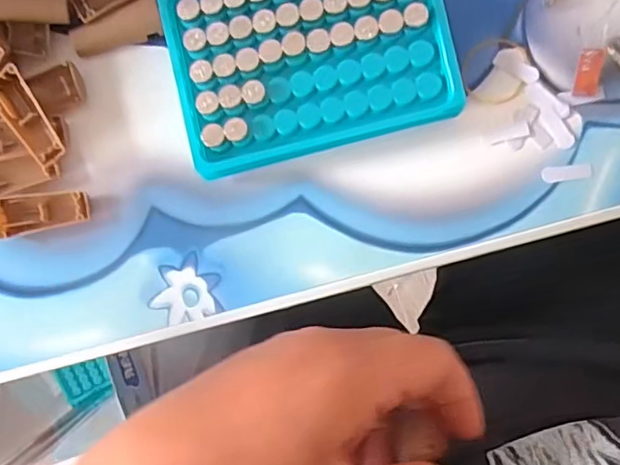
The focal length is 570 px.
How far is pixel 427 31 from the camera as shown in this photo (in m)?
0.286

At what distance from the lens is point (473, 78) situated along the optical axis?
300 mm

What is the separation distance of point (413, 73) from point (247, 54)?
8.0cm

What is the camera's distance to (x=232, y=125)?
11.02 inches

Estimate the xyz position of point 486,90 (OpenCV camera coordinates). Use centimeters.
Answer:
(8.7, -6.9, 29.9)

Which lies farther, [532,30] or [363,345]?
[532,30]

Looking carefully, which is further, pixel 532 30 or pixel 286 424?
pixel 532 30

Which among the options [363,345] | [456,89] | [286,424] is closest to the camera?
[286,424]

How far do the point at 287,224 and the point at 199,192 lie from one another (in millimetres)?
49

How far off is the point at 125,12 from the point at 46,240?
12.6 cm

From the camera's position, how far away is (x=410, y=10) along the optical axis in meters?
0.283

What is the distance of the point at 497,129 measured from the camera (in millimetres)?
296

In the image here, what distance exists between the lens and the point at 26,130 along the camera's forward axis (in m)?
0.292

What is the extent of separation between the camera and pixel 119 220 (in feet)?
0.975

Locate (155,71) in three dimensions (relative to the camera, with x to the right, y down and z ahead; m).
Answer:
(-0.082, -0.083, 0.305)

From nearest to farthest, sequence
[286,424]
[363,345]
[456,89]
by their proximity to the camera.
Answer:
1. [286,424]
2. [363,345]
3. [456,89]

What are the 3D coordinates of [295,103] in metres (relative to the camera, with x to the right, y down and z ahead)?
(-0.008, -0.062, 0.287)

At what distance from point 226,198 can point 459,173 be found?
0.386 feet

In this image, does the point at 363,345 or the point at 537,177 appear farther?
the point at 537,177

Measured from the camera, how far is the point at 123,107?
0.306m

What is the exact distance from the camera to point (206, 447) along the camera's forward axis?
174 millimetres

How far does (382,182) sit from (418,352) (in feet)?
0.376

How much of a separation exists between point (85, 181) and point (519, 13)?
9.26 inches
